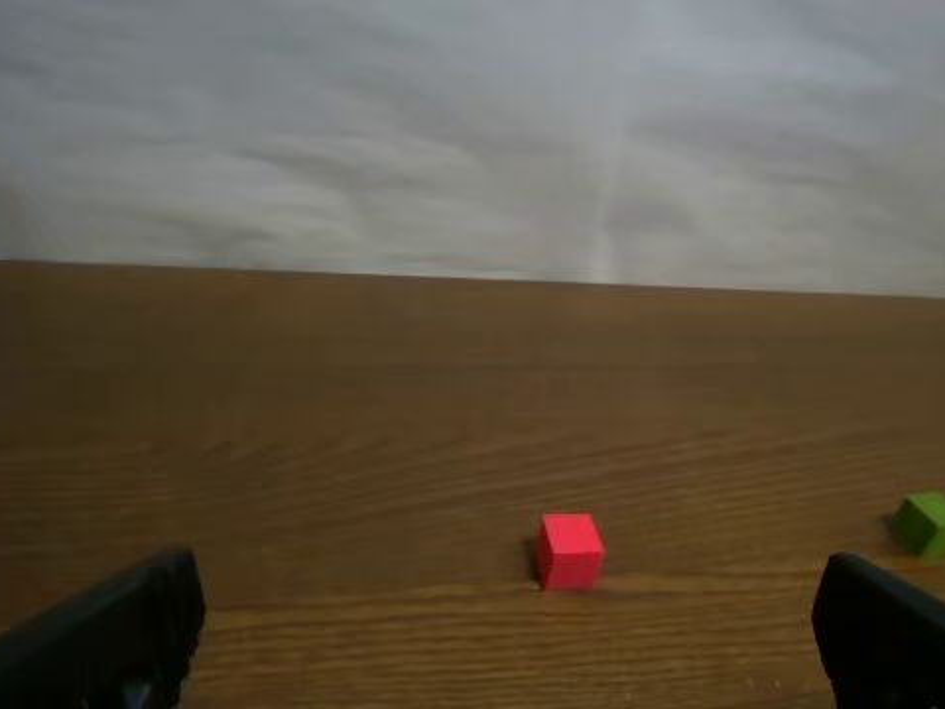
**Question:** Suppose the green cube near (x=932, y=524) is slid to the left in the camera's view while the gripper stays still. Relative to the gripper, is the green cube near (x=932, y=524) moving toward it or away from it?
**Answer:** Toward it

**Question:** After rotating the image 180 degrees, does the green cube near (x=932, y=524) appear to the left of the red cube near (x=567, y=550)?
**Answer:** Yes

